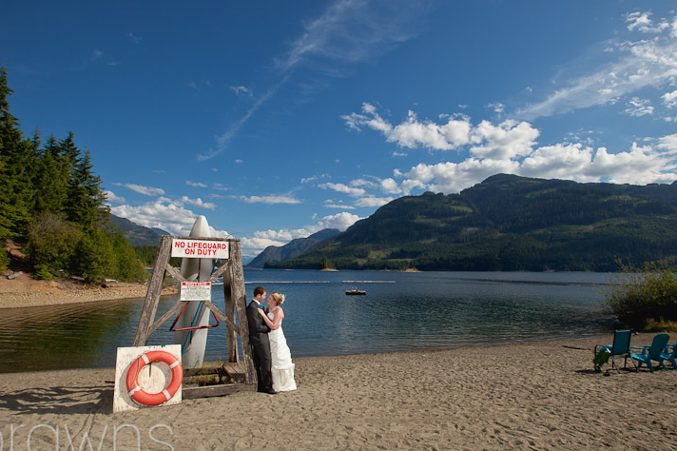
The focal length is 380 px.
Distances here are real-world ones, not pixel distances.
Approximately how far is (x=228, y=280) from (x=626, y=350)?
39.3ft

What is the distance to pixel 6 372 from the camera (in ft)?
45.3

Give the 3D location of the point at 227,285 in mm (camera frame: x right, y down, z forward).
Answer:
(-2824, 1559, 9995)

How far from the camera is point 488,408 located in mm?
7683

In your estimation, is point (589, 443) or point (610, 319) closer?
point (589, 443)

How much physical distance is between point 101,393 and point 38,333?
54.7 ft

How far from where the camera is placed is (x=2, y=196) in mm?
37911

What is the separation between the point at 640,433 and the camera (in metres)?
6.07

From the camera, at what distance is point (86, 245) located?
155 feet

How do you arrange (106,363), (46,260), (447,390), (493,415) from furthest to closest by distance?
(46,260) > (106,363) > (447,390) > (493,415)

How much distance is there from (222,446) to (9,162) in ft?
178

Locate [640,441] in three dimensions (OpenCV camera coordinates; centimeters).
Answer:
(470, 335, 576)

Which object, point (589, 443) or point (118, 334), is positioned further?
point (118, 334)

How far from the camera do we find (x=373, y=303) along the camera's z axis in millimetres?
51407

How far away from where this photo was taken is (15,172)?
4489 centimetres

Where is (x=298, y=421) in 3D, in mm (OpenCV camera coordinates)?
(-715, 3554, 6974)

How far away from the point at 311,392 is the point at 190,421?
3.05 m

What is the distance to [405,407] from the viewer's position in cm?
786

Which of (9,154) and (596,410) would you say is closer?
(596,410)

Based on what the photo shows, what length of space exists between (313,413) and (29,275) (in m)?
48.4

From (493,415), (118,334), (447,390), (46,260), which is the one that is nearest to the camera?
(493,415)

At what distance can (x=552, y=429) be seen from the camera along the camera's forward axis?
20.8 ft

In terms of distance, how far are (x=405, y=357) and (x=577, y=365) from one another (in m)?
6.86
